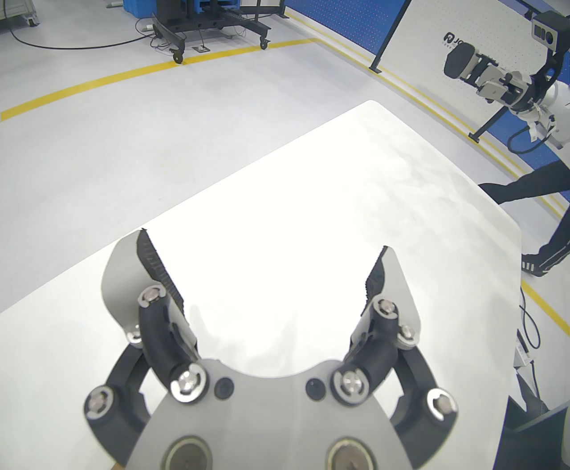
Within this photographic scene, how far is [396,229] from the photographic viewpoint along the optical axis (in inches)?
16.25

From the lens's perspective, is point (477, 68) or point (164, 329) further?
point (477, 68)

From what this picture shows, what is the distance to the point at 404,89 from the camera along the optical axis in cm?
245.0

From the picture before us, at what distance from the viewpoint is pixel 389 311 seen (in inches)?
3.24

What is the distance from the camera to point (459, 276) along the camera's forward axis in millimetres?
405

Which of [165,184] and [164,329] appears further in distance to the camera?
[165,184]

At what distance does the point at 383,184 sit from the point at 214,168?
941 millimetres

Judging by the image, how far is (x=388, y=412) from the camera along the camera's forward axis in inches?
10.13

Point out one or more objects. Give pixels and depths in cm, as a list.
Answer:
- tabletop [311,213]: 37.0 cm

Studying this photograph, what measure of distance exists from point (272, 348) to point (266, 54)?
2646mm

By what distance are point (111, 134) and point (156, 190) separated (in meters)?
0.47

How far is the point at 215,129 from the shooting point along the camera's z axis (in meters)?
1.32

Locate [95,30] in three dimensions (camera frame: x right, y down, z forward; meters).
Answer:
(-1.521, -1.796, 1.613)

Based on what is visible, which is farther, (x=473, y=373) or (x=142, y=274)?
(x=473, y=373)

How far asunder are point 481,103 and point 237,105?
260.2 centimetres

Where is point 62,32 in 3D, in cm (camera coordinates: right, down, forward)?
(-177.1, -173.6, 151.5)

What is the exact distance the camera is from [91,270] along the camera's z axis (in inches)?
9.22

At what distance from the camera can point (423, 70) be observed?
2.25 metres
